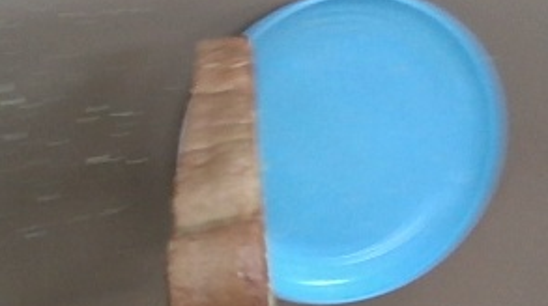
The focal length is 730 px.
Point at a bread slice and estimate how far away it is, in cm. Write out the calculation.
Position in the image: (219, 286)
Opposite edges: (168, 255), (264, 252)
Span in the image = √((264 − 168)² + (255 − 252)²) = 96 px
Physical span ≈ 1.8 cm
Depth = focal length × physical span ÷ span in the image = 730 × 1.8 ÷ 96 = 13.7 cm
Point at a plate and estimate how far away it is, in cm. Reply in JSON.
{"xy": [382, 97], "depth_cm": 44.5}
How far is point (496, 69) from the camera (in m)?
0.467
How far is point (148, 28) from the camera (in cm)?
40.0
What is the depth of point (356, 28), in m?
0.422
